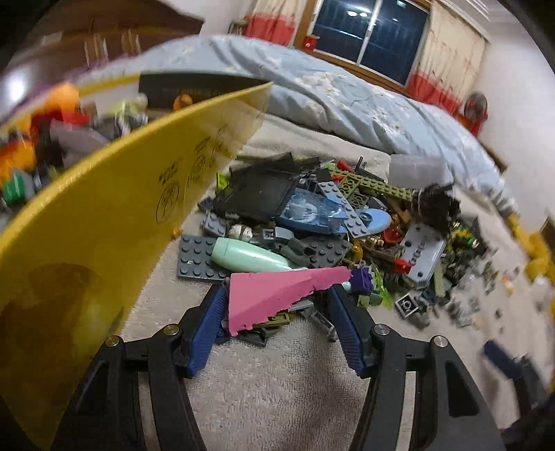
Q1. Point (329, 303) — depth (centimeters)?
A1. Roughly 10.3 centimeters

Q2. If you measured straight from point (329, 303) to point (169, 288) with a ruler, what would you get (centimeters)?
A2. Roughly 8.6 centimeters

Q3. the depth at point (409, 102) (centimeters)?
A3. Roughly 52.9 centimeters

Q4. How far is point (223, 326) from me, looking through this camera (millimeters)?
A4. Roughly 94 millimeters

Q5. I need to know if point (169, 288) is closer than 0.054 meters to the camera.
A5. No

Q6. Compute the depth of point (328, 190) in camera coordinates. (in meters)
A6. Roughly 0.163 meters

